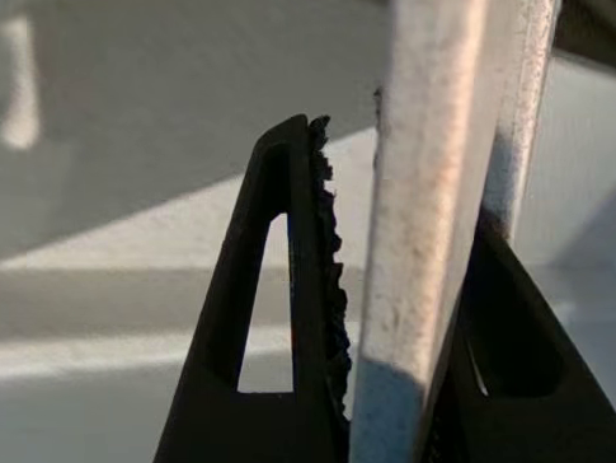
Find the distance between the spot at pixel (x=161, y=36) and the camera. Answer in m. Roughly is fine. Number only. 0.29
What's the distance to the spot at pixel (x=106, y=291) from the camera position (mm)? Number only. 358
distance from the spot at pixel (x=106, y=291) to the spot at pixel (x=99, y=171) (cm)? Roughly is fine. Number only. 6
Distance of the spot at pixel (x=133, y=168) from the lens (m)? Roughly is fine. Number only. 0.33
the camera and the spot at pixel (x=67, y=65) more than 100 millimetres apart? Yep
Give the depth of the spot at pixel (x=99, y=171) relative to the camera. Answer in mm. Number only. 318
